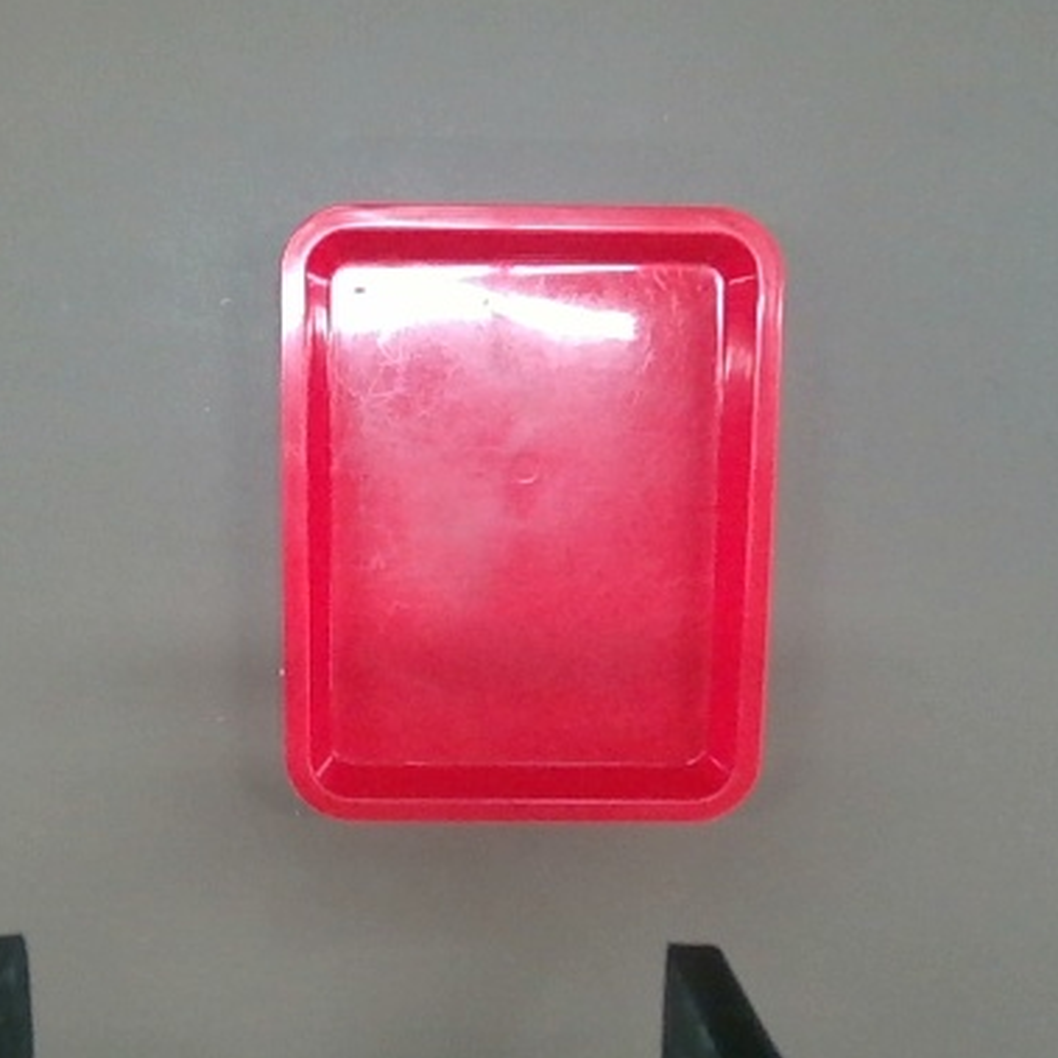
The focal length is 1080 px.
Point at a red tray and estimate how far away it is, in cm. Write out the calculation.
Location: (529, 389)
Endpoints: (531, 207), (531, 819)
Size in the image = 819 − 207 = 612 px
Real size ≈ 32.8 cm
Distance = focal length × real size ÷ size in the image = 1080 × 32.8 ÷ 612 = 57.9 cm
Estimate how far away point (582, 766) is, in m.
0.622
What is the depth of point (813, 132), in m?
0.579
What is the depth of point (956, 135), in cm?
57.9
